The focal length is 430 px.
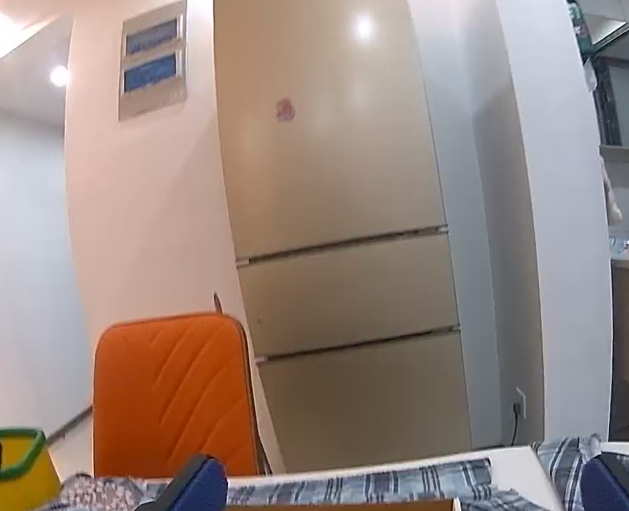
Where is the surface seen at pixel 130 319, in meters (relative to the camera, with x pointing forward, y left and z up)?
(1.620, 0.765, -0.225)

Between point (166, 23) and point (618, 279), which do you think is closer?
point (618, 279)

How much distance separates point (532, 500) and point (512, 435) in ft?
4.129

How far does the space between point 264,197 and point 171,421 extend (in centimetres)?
59.9

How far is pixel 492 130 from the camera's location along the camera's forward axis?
125.0 centimetres

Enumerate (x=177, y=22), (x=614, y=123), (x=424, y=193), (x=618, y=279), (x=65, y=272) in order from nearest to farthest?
(x=424, y=193) → (x=618, y=279) → (x=614, y=123) → (x=177, y=22) → (x=65, y=272)

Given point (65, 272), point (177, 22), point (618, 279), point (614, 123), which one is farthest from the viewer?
point (65, 272)

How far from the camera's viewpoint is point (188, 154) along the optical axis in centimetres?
156.3

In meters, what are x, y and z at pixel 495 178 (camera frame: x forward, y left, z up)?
(1.287, -0.573, 0.268)

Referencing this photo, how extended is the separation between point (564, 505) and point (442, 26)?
5.447 feet

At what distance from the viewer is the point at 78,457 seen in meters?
2.237

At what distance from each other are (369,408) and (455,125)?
1.053m

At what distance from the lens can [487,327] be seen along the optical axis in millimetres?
1478

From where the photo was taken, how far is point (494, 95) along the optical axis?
45.99 inches

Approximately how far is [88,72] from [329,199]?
1450 millimetres

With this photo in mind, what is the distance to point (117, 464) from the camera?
23.24 inches

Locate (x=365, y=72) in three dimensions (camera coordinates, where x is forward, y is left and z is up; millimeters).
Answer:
(984, -104, 457)

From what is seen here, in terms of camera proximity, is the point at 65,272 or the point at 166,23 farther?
the point at 65,272

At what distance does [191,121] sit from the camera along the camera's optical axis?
61.32 inches

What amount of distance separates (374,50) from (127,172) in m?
1.098

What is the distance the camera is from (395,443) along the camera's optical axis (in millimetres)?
999

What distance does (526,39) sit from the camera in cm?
99.7

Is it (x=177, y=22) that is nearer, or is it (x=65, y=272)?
(x=177, y=22)
